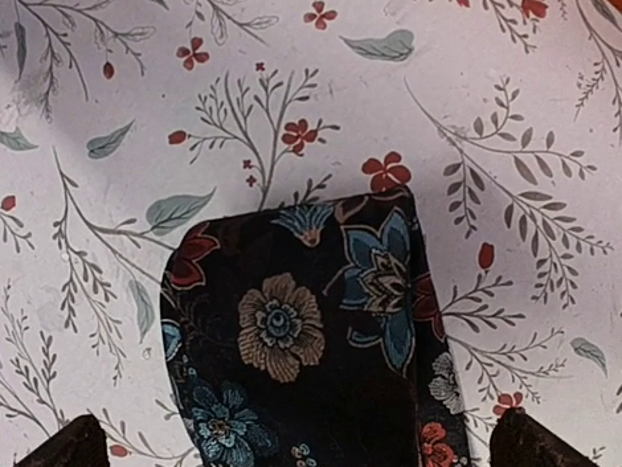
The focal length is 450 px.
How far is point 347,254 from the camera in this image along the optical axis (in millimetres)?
113

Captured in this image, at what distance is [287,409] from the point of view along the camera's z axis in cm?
11.1

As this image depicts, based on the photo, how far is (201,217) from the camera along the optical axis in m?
0.17

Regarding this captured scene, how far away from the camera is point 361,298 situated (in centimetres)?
10.8

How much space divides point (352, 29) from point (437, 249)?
3.54 inches

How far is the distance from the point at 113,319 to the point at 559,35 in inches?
8.75

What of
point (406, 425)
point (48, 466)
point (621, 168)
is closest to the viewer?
point (48, 466)

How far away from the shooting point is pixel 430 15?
0.16 meters

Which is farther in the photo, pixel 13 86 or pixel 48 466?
pixel 13 86

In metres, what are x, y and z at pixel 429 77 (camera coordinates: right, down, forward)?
(0.045, -0.058, 0.159)

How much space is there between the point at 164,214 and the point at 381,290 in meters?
0.11

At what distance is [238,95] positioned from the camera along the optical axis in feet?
0.56

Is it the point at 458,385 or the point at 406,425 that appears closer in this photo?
the point at 406,425

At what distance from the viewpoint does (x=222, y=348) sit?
11.4cm

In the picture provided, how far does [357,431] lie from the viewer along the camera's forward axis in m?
0.11

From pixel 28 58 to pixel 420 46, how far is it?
7.42 inches

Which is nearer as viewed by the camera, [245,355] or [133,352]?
[245,355]

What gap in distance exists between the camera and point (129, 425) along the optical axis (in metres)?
0.18

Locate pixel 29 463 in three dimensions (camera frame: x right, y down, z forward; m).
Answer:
(-0.052, 0.045, 0.067)

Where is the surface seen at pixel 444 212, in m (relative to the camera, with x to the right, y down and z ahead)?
(0.049, -0.007, 0.161)

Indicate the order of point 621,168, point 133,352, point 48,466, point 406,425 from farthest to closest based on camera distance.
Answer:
point 133,352 → point 621,168 → point 406,425 → point 48,466

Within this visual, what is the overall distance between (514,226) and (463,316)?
3.8 centimetres
